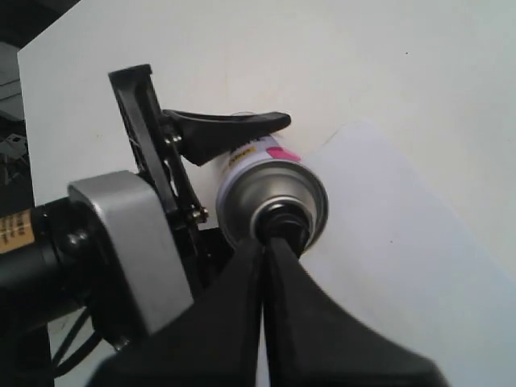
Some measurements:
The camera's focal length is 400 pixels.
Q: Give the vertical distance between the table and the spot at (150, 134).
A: 17.8 centimetres
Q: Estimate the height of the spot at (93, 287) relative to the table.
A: 17.9 centimetres
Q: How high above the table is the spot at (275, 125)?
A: 12.5 centimetres
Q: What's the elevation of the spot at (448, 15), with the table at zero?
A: 0.0 centimetres
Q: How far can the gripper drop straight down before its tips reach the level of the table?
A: 22.8 centimetres
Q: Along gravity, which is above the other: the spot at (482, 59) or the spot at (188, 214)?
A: the spot at (188, 214)
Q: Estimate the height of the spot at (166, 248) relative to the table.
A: 18.3 centimetres
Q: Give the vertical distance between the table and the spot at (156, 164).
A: 16.8 centimetres
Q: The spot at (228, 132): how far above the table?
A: 14.9 centimetres
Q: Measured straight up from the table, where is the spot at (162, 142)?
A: 17.0 centimetres
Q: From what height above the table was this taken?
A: 34.0 centimetres
